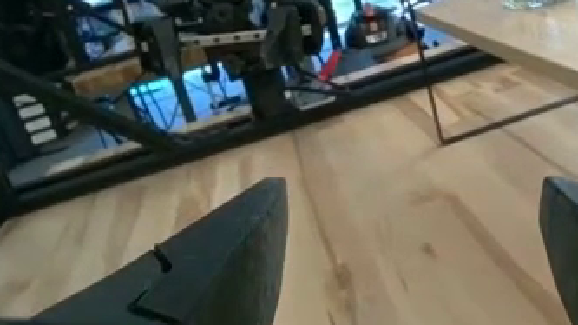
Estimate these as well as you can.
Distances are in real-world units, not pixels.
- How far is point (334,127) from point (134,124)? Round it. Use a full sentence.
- Taking depth into account, point (334,127) and point (134,124) are 25 cm apart.
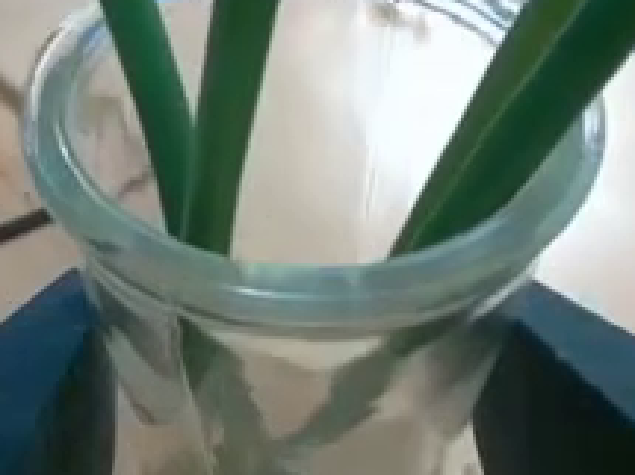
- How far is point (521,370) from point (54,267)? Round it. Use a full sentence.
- Taking depth into account, point (521,370) and point (54,267) are 39 cm apart.
